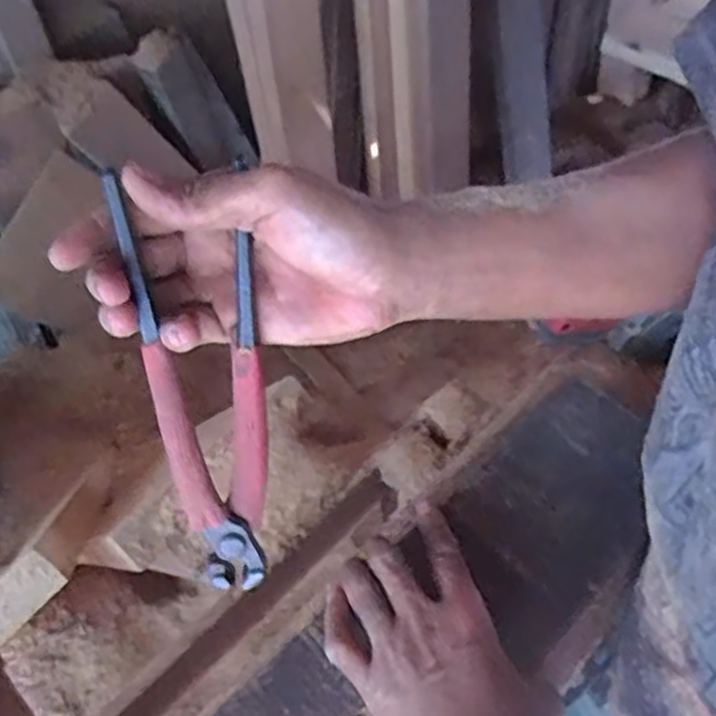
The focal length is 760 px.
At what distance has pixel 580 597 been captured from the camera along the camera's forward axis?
45.9 cm

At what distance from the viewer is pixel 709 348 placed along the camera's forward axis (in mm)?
312

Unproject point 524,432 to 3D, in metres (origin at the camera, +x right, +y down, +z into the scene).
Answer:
(0.116, 0.052, 0.527)

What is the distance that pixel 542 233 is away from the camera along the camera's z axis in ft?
1.252

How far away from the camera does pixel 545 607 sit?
17.92 inches

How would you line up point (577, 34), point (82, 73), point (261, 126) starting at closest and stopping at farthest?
point (82, 73) → point (261, 126) → point (577, 34)

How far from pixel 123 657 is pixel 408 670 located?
0.764 meters

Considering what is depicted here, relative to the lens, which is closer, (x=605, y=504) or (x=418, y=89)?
(x=605, y=504)

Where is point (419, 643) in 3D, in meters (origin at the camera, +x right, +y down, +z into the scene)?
(0.032, 0.150, 0.398)

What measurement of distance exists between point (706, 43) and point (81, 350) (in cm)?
116.6

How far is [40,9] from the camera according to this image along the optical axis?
44.31 inches

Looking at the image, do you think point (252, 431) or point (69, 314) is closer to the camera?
point (252, 431)

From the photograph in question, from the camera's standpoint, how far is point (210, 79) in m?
1.241

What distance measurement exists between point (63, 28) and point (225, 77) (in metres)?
0.258

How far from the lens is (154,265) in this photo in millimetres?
363

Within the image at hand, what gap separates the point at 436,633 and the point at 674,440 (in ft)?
0.520

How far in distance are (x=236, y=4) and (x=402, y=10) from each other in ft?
0.843

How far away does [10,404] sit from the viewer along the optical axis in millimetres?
1177

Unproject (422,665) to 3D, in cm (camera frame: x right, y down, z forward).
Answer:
(3.3, 15.8, 39.0)

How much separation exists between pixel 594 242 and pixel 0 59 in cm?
103.9

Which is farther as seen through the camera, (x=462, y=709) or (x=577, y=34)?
(x=577, y=34)

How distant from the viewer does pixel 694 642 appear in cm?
32.8

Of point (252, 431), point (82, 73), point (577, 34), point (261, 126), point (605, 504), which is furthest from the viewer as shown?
point (577, 34)
